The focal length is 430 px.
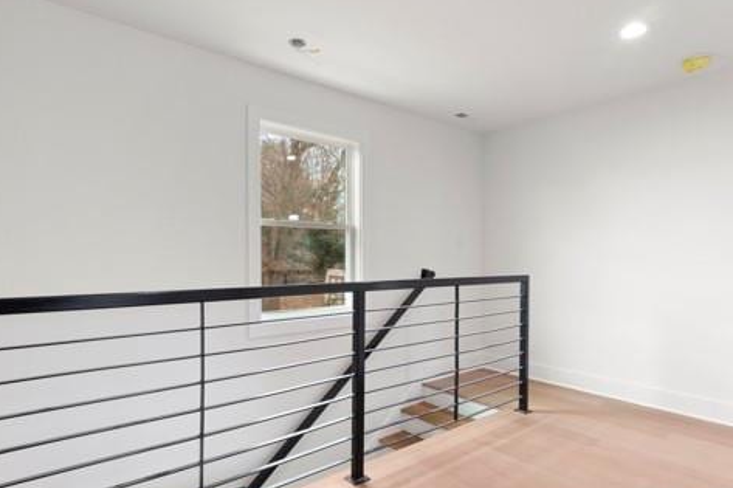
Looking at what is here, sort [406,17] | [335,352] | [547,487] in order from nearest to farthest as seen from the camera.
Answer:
1. [547,487]
2. [406,17]
3. [335,352]

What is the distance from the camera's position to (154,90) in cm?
252

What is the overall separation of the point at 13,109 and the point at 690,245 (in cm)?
421

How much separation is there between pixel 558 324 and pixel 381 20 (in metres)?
2.91

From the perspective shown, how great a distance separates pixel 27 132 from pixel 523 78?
3.03 metres

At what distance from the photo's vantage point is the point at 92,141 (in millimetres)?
2302

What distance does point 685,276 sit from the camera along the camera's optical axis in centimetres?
317

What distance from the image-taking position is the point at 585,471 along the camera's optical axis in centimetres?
217

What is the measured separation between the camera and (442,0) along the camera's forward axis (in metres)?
2.23

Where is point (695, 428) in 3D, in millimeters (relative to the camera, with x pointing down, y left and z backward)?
(1213, -2148, -2837)

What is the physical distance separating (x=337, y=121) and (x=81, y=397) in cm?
245

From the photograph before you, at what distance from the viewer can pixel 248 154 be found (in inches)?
114

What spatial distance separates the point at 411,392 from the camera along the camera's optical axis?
12.5 feet

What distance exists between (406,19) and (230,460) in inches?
115

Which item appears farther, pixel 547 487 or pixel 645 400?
pixel 645 400

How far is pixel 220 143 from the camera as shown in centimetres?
278

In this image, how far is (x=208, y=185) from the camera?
271 centimetres

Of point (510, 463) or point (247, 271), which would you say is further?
point (247, 271)

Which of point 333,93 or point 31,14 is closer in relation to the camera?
point 31,14

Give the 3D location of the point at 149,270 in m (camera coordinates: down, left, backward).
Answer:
(0.16, 1.26, -2.46)

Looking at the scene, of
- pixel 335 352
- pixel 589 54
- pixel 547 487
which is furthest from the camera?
pixel 335 352

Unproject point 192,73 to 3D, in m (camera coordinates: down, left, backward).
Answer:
(-1.03, 1.06, -2.67)

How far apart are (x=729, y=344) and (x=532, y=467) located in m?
1.84
